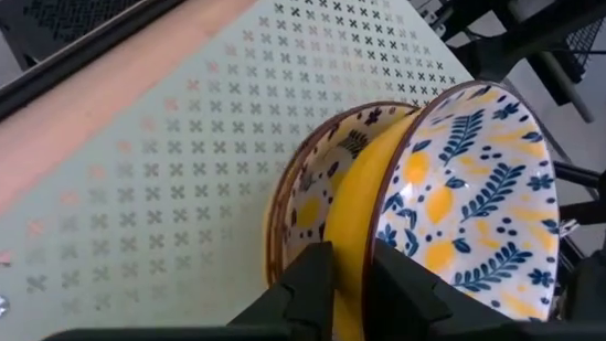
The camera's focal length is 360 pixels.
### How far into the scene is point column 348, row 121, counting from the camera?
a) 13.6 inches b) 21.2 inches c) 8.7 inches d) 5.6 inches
d) 5.6 inches

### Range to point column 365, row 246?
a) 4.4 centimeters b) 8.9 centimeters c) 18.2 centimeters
b) 8.9 centimeters

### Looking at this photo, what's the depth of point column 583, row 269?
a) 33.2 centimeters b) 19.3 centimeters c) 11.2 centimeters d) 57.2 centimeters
a) 33.2 centimeters

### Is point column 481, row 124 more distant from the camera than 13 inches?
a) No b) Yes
a) No

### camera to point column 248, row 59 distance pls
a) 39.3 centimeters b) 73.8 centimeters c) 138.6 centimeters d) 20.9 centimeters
d) 20.9 centimeters

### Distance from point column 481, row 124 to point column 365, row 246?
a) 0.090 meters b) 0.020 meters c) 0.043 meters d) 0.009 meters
a) 0.090 meters

